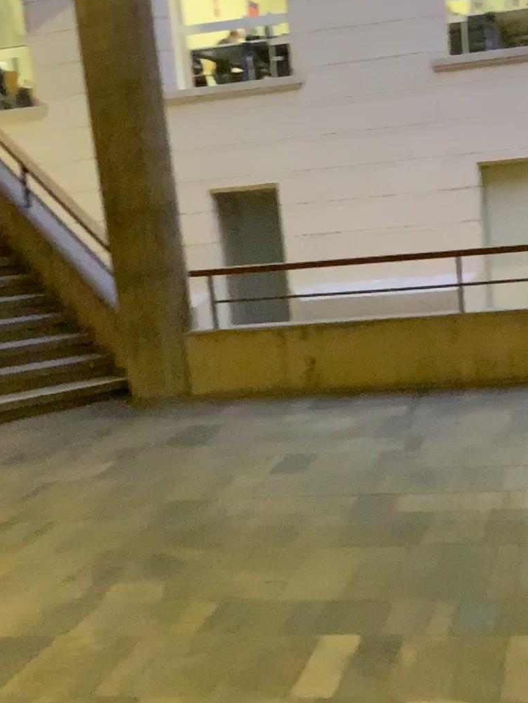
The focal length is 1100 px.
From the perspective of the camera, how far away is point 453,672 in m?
3.22

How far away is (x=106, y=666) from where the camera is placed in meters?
3.56

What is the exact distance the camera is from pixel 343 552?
437 cm

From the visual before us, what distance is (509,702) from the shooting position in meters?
2.98

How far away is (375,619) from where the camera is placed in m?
3.69

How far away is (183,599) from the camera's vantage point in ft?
13.4
